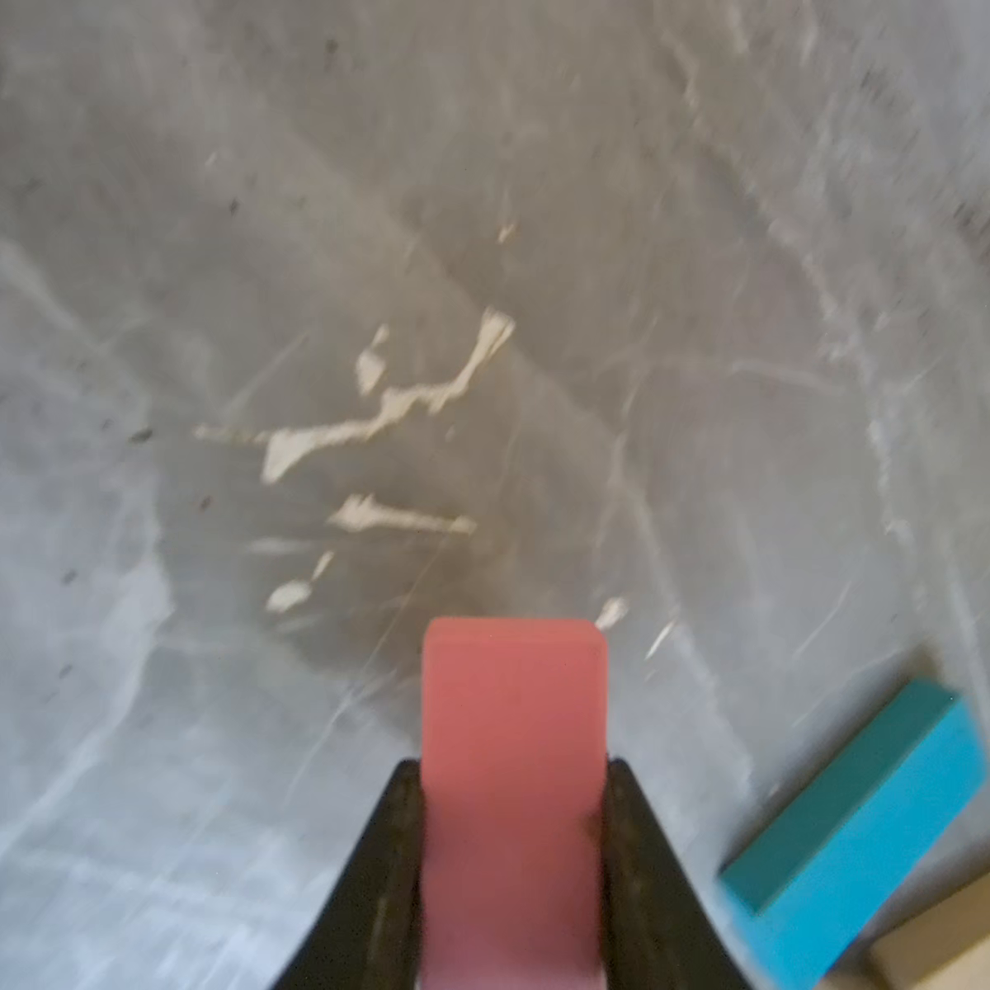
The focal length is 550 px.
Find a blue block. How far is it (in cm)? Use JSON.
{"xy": [822, 868], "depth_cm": 14.5}
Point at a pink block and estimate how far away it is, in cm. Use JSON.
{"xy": [514, 675], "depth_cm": 8.0}
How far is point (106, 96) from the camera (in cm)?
9.9
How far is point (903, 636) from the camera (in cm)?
17.5
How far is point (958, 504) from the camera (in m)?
0.184
